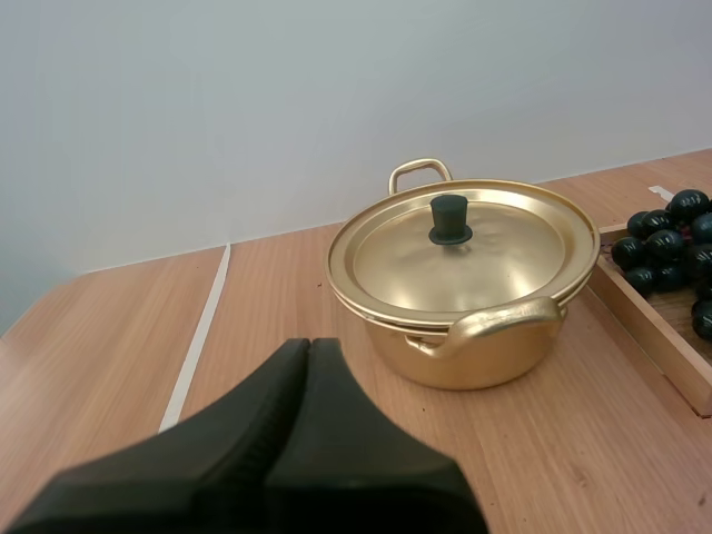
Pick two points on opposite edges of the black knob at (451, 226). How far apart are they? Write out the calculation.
Real span ≈ 3.1 cm
Endpoints: (451, 195), (451, 244)
Span in the image = 244 − 195 = 49 px
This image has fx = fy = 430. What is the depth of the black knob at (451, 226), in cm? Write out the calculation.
Depth = focal length × real span / span in the image = 430 × 3.1 / 49 = 27.2 cm
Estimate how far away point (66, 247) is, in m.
0.492
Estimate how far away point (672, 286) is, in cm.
28.7
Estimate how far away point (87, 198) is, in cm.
46.2
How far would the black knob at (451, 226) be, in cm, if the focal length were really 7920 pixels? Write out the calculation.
Depth = focal length × real span / span in the image = 7920 × 3.1 / 49 = 501.1 cm
